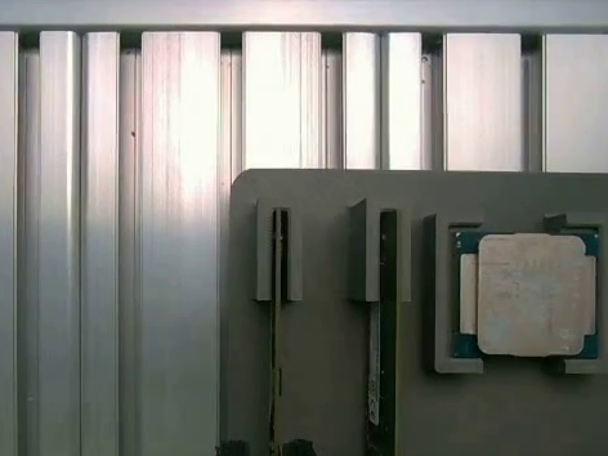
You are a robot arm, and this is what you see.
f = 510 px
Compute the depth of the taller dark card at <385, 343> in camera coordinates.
17.1 cm
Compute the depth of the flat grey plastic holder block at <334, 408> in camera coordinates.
19.1 cm
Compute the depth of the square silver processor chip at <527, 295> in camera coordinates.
17.8 cm
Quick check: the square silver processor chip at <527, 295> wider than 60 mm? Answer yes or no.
no
